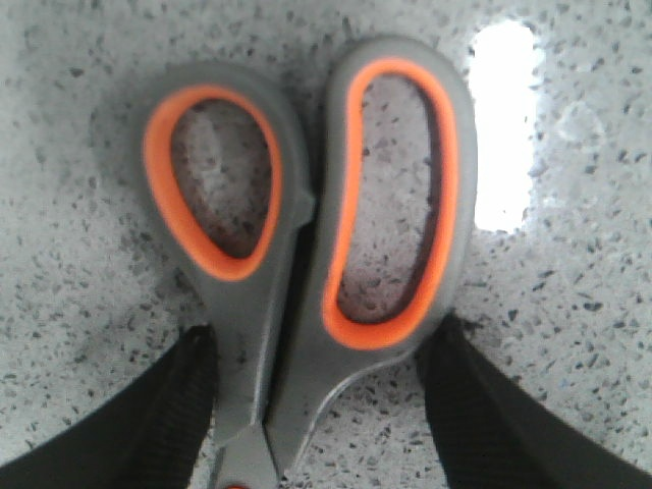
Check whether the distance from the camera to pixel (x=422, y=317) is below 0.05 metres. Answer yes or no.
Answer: no
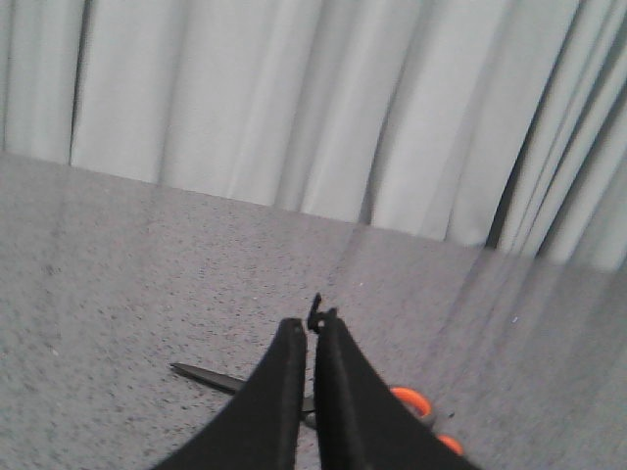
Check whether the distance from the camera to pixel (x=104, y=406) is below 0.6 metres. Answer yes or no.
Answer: yes
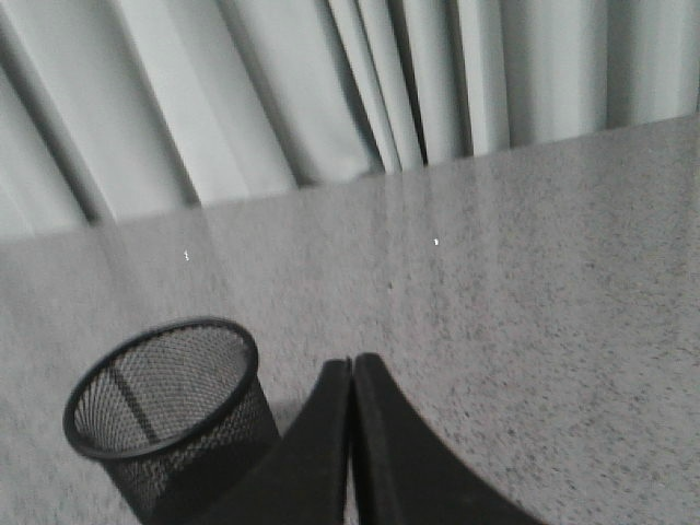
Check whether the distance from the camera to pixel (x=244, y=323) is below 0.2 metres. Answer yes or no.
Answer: no
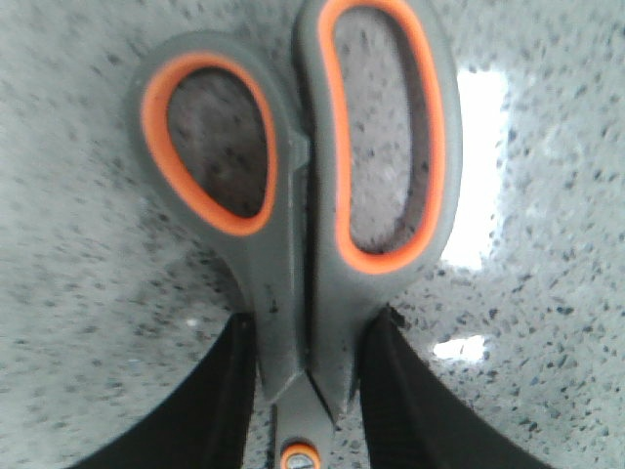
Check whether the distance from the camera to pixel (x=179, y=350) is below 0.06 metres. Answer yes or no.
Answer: no
